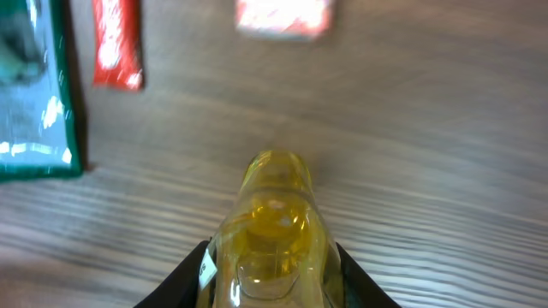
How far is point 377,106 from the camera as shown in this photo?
0.666 ft

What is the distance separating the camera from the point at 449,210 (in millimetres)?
218

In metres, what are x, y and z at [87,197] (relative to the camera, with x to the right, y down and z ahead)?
(-0.151, 0.036, 0.227)

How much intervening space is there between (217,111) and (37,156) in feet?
0.47

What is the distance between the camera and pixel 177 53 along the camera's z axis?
20.0 centimetres

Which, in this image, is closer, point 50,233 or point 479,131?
point 479,131

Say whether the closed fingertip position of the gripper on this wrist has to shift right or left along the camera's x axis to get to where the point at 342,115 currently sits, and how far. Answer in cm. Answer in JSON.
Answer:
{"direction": "right", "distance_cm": 5.3}

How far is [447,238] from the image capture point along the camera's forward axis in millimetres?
223

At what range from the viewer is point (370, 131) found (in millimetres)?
207

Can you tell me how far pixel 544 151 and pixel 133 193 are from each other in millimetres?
318

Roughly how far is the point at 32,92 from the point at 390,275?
313mm

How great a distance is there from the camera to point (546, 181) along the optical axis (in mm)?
210

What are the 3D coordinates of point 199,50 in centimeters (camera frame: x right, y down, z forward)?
(-5.2, -7.4, 19.9)

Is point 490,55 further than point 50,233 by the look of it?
No

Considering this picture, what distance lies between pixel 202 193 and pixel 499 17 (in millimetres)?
247

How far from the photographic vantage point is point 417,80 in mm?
198

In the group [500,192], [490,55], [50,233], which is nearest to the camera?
[490,55]

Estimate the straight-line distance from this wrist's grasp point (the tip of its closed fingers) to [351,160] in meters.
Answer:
0.14

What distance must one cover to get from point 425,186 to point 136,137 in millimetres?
227

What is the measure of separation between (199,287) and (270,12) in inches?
6.01

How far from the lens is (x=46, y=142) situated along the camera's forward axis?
208 mm

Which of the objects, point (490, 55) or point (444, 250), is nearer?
point (490, 55)

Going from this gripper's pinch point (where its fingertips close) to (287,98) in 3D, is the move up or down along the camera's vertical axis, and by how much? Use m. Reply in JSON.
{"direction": "up", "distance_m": 0.075}

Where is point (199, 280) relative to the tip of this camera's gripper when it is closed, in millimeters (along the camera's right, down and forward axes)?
(-20, 1, -16)

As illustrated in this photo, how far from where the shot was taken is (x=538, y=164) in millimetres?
208

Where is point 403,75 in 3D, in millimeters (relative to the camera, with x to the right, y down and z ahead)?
(95, -56, 198)

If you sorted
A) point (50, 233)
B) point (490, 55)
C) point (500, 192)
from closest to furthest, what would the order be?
point (490, 55), point (500, 192), point (50, 233)
